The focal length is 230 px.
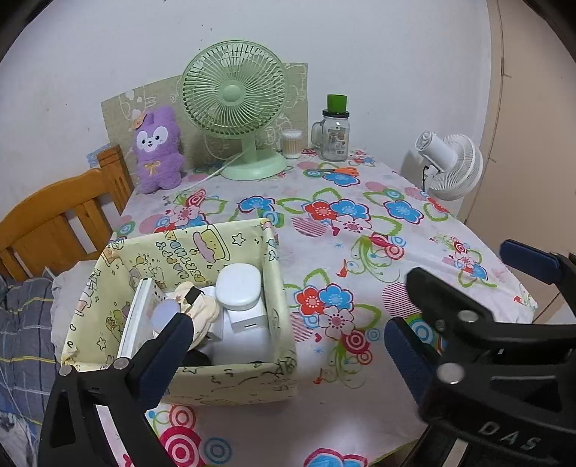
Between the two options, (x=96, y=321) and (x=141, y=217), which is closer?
(x=96, y=321)

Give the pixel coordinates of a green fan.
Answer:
[234, 104]

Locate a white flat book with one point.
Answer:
(135,321)

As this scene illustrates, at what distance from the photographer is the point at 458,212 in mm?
1160

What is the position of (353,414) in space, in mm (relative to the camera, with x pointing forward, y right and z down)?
(156, 60, 164)

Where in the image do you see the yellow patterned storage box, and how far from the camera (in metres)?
(225, 381), 0.109 metres

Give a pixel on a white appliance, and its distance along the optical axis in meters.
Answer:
(244,317), 0.211 meters

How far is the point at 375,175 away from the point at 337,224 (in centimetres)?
24.7

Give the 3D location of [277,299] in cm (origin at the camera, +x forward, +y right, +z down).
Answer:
(15.4, -0.7, 4.5)

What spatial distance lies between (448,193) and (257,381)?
872 millimetres

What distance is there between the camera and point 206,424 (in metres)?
0.148

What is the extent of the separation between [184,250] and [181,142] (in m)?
0.476

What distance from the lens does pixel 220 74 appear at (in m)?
0.342

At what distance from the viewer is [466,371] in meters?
0.040

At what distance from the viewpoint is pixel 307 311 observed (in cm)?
25.3

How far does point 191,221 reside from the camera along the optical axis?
40.3cm

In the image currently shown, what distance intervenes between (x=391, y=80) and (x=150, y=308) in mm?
911

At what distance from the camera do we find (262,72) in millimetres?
355

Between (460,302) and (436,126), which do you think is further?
(436,126)

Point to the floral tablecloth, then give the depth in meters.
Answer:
(360,250), 0.328 meters

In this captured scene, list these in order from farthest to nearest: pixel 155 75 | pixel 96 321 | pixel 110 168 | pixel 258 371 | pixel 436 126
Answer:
pixel 436 126 > pixel 110 168 > pixel 155 75 > pixel 96 321 > pixel 258 371

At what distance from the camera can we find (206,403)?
0.147 metres
